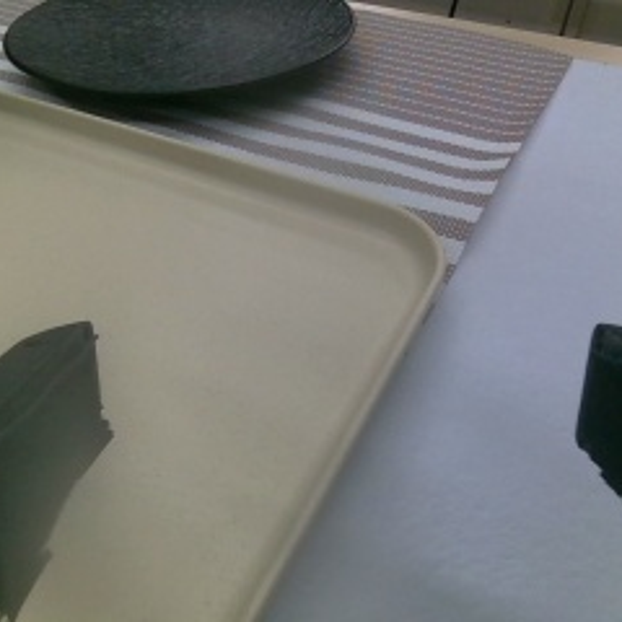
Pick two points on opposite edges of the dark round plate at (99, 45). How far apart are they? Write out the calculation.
Physical span ≈ 18.6 cm
Edges: (6, 47), (338, 47)
Span in pixels = 338 - 6 = 332 px
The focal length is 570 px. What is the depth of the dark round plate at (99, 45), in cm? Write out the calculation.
Depth = focal length * physical span / span in pixels = 570 * 18.6 / 332 = 31.9 cm
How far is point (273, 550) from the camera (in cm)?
13.5
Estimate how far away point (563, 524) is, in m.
0.143
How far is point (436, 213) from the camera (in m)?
0.227
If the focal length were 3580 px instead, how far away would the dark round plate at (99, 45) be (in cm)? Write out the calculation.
Depth = focal length * physical span / span in pixels = 3580 * 18.6 / 332 = 200.6 cm
